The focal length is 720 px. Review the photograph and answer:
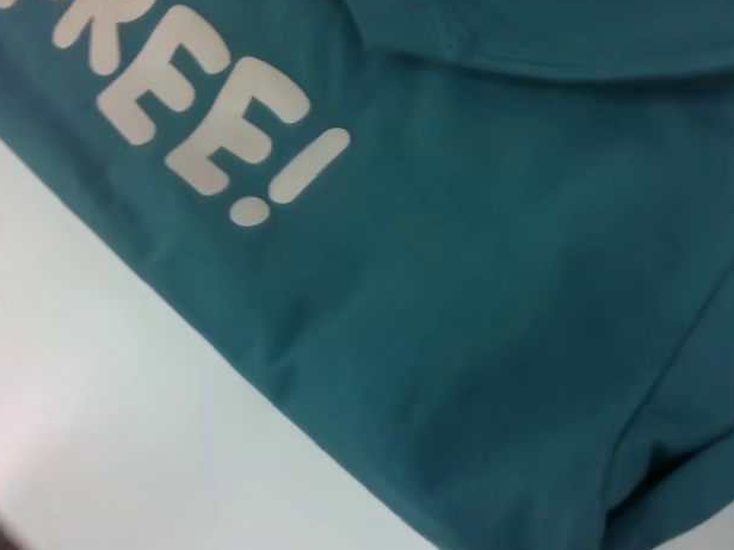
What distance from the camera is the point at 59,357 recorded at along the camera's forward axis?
0.960 ft

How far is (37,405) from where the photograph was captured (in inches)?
11.59

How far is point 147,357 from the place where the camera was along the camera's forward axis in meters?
0.281

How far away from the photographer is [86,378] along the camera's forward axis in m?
0.289

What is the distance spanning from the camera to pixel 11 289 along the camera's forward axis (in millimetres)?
303

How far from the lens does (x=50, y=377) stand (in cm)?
29.3

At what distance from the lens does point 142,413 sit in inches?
10.98

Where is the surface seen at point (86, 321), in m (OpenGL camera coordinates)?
(-0.111, -0.018, -0.290)

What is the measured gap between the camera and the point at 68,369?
291 mm

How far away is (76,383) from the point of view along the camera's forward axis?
0.290 meters

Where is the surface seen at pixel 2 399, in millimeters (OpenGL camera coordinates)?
(-149, -51, -301)

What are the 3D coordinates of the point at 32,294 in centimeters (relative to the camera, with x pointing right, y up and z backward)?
(-13.6, -0.8, -29.9)
